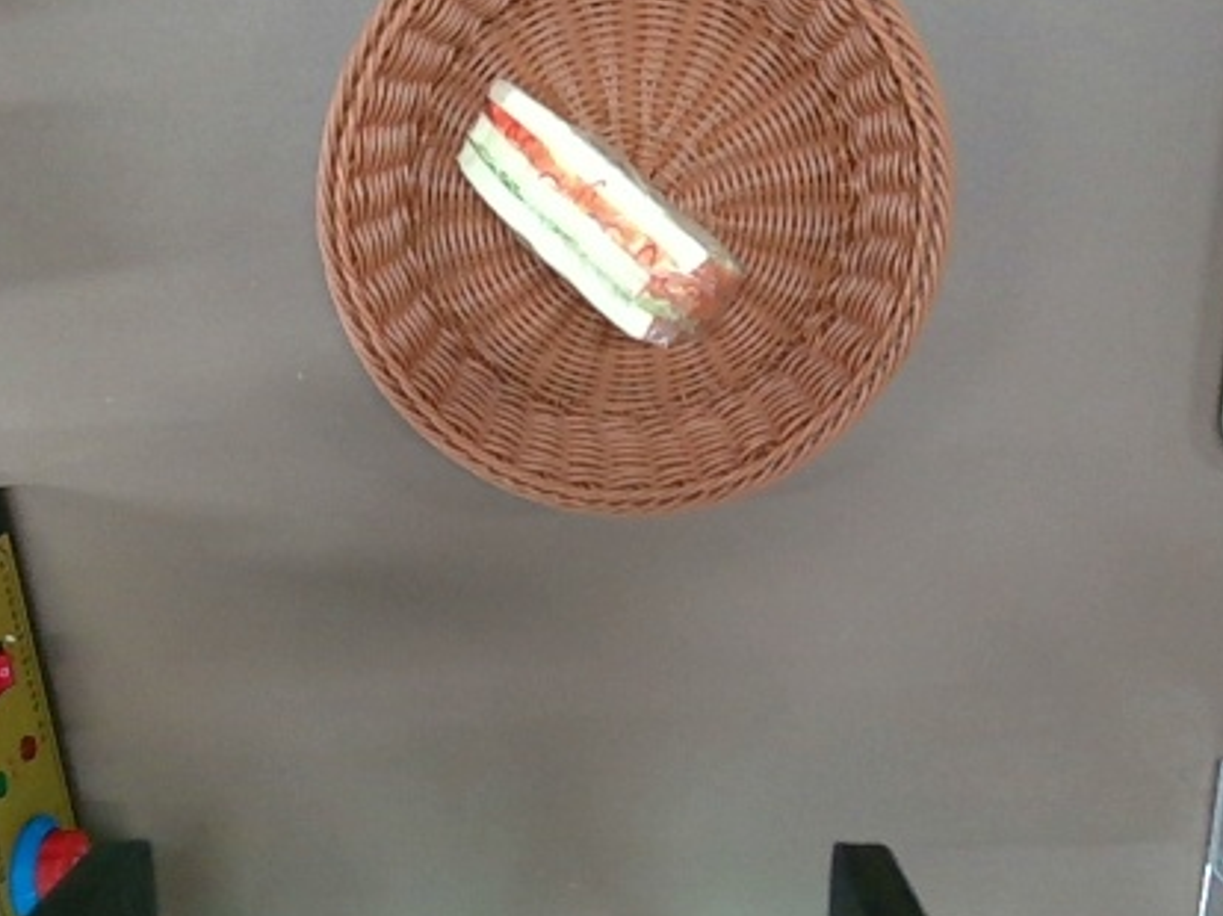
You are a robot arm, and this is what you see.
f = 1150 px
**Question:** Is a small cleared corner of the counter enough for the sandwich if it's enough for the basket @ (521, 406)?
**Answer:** yes

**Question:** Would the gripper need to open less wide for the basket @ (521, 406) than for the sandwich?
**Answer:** no

